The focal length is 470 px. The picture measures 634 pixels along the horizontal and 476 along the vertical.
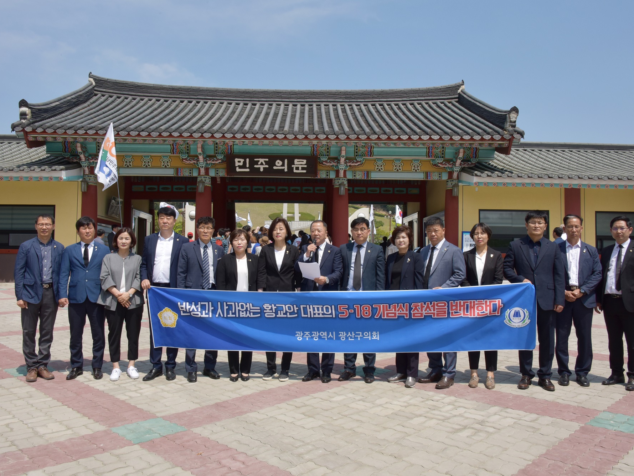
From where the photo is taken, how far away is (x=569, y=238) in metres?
5.20

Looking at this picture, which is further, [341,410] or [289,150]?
[289,150]

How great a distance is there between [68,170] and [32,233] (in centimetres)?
247

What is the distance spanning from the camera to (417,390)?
4.82m

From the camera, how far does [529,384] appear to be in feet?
16.1

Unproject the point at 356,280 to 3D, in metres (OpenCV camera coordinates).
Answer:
(0.44, 0.47, 5.28)

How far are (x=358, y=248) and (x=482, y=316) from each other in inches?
59.5

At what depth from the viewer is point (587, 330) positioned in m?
5.04

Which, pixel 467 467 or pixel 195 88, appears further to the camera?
pixel 195 88

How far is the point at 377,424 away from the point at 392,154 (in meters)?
9.32

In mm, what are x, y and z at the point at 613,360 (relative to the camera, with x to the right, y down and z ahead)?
(3201, 1325, 5089)

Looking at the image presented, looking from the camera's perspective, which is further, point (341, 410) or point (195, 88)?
point (195, 88)

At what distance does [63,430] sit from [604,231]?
1445cm

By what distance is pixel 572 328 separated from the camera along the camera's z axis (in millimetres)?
8826

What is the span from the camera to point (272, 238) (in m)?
5.30

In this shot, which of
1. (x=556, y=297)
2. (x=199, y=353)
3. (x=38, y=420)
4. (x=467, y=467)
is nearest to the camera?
(x=467, y=467)

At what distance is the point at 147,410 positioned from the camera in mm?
4180

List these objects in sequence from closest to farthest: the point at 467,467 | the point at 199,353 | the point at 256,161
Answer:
the point at 467,467 < the point at 199,353 < the point at 256,161

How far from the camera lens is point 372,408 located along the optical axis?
167 inches

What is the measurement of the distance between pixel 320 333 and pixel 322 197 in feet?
35.7

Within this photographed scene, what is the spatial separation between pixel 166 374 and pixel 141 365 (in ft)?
2.39

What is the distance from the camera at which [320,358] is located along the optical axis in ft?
19.8

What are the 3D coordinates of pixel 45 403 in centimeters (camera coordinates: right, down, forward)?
(-249, 152, 434)
